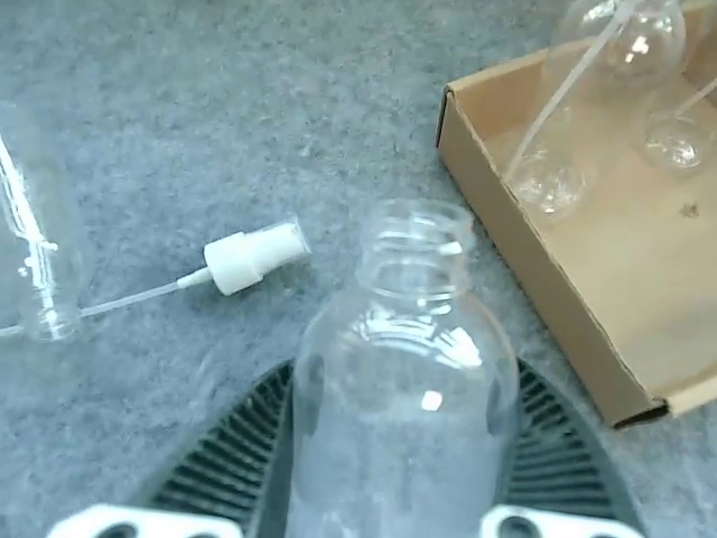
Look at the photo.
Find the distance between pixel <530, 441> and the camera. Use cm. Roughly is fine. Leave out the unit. 10
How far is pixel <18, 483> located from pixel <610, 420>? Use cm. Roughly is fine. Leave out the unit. 22
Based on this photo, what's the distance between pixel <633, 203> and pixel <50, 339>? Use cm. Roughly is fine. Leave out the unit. 27
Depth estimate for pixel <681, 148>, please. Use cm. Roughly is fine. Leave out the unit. 25
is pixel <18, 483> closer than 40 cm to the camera yes
